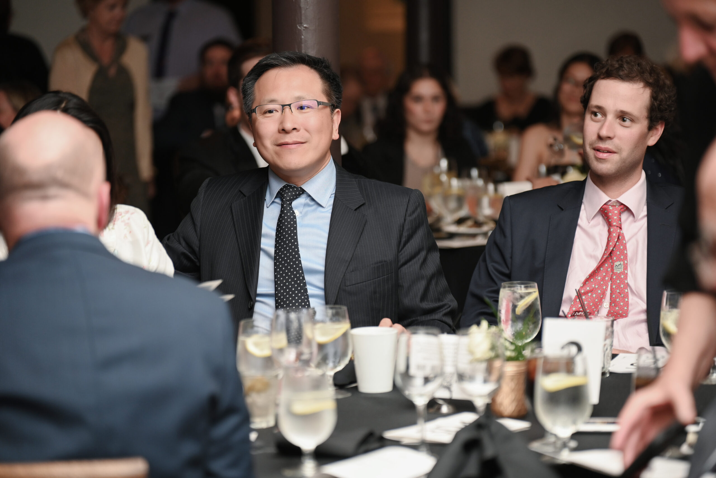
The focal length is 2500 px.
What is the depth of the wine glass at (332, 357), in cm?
442.1
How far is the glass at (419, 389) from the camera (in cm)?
386.8
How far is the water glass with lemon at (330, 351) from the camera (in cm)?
442.1
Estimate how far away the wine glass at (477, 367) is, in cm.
387.7
